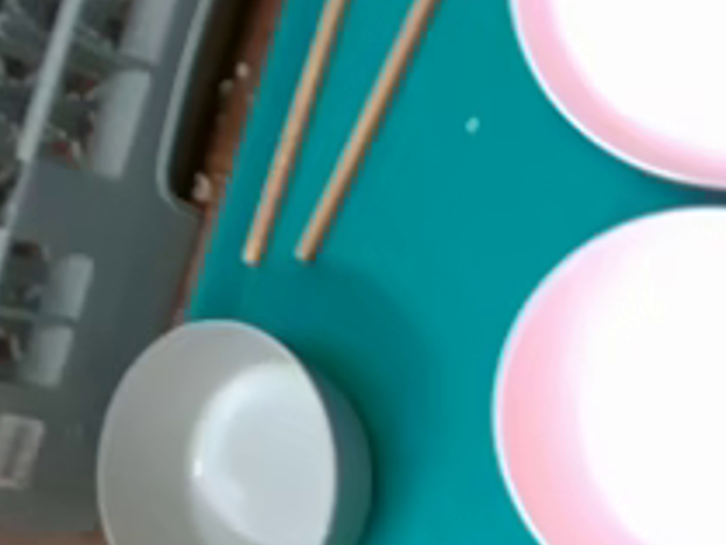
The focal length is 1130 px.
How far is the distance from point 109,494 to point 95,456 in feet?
0.170

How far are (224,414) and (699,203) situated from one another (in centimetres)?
20.8

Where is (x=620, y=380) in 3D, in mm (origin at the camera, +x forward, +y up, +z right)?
(389, -36, 81)

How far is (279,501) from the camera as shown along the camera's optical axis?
1.541 ft

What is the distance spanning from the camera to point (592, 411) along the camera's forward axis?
0.389 metres

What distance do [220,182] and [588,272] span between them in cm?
20.6

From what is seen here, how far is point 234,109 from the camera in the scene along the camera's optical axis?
52.5 cm

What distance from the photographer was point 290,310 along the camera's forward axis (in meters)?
0.487

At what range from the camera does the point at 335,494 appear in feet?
1.328

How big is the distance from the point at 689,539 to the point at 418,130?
7.36 inches

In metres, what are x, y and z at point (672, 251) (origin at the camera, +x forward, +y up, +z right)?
(0.368, 0.006, 0.091)

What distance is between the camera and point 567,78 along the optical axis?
0.421 meters

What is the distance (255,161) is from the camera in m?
0.504

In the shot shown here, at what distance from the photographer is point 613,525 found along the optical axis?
0.377 metres

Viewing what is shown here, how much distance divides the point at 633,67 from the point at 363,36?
12.1 cm

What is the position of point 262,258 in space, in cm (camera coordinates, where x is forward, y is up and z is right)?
(49.9, 0.6, -4.6)

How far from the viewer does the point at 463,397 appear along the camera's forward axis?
43.7 centimetres

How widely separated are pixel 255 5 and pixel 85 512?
9.85 inches
